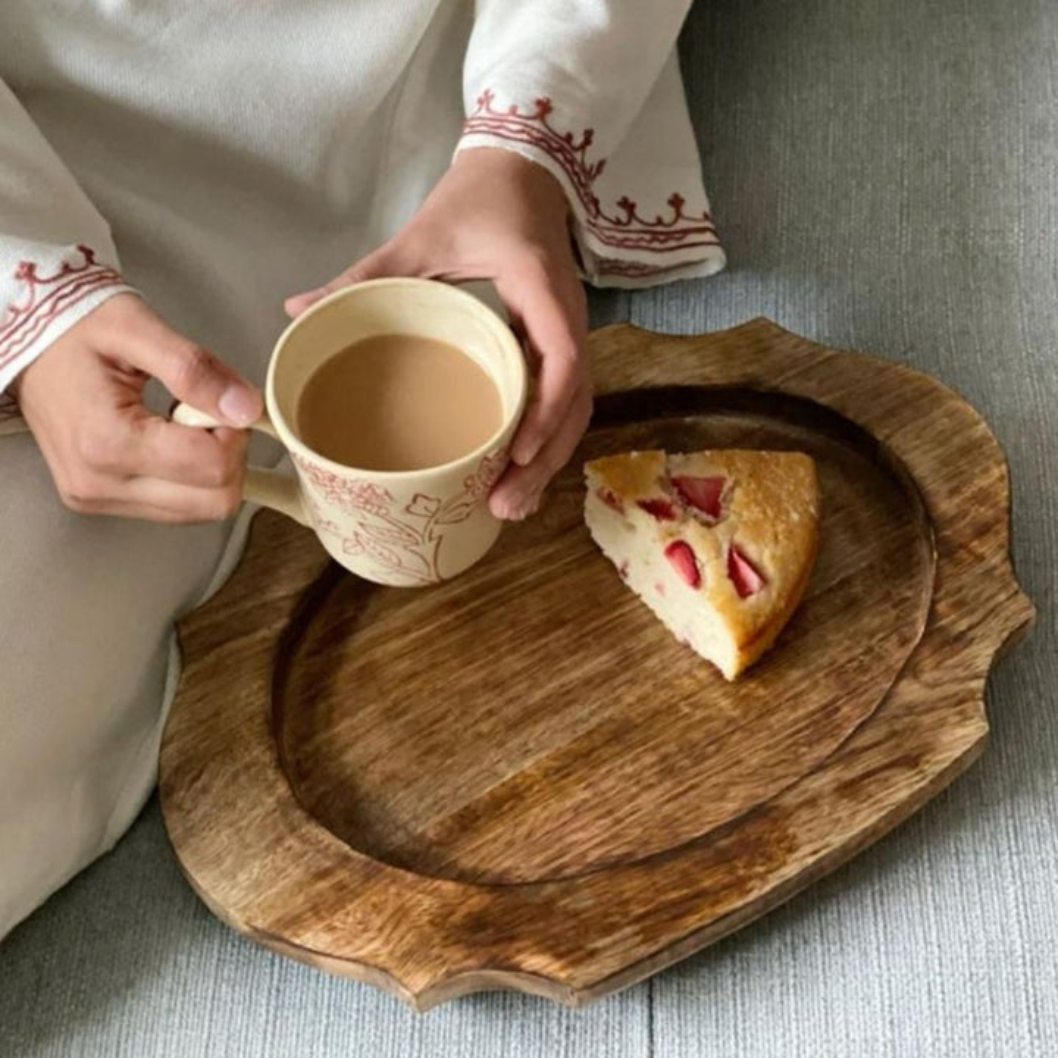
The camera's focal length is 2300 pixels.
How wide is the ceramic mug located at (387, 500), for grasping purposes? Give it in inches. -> 4.0
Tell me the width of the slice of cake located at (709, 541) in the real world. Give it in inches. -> 2.8
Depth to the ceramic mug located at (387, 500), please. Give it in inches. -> 29.7
